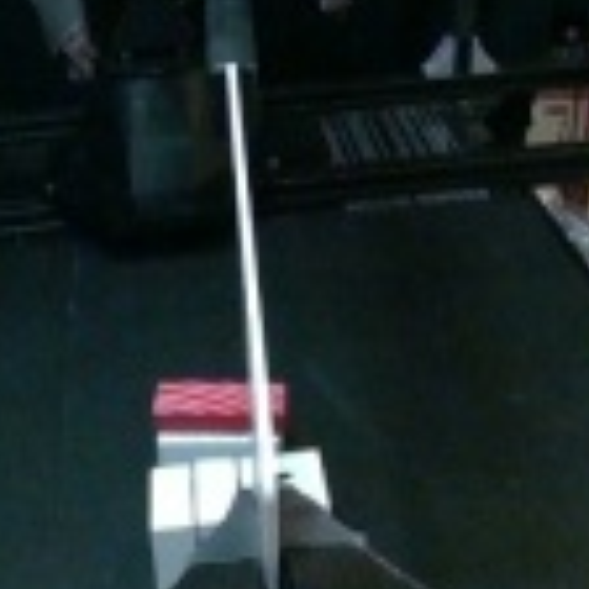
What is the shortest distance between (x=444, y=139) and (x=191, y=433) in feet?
1.35

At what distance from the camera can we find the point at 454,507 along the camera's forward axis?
0.43 m

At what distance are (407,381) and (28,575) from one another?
0.24 m

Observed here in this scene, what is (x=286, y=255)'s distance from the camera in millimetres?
610

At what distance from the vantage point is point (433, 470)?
1.468 feet

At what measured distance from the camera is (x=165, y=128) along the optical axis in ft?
2.01

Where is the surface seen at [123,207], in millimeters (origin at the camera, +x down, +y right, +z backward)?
(-47, -126, -610)

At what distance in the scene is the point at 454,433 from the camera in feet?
1.54

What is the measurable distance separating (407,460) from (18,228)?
0.34 metres

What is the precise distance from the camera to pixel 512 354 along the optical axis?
0.53 m

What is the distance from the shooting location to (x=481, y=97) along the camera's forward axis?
819 mm

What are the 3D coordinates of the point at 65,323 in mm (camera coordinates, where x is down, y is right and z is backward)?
(15, -153, -546)

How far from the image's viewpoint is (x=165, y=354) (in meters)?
0.52

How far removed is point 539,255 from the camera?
2.011 ft

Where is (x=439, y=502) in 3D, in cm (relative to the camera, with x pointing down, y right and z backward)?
(8.2, 7.5, -43.0)

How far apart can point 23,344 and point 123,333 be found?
6.5 cm

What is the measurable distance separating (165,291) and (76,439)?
0.433 feet

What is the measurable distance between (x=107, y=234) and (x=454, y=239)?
0.26 m
